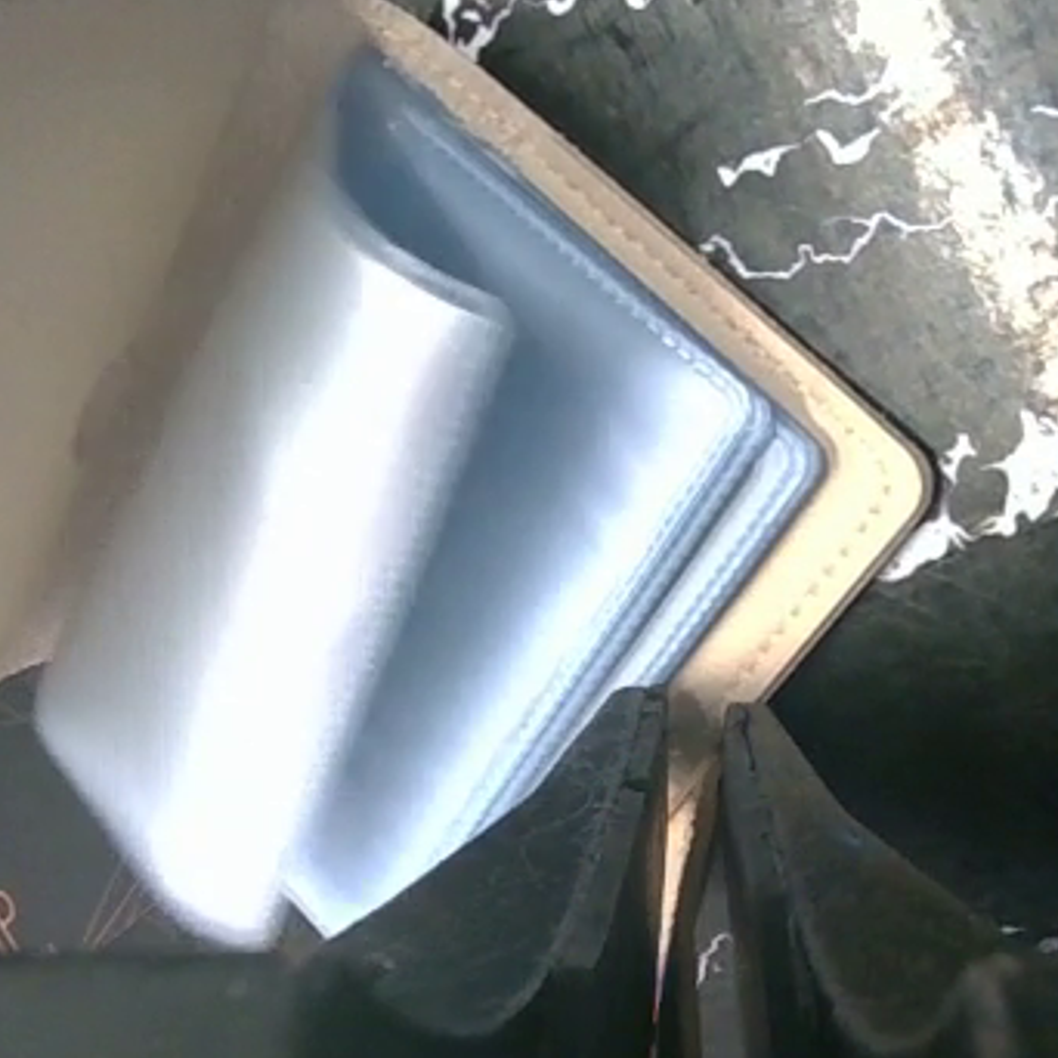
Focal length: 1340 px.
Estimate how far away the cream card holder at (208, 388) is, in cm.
15.5
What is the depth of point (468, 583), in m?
0.149
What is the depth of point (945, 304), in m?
0.133
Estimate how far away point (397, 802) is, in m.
0.163
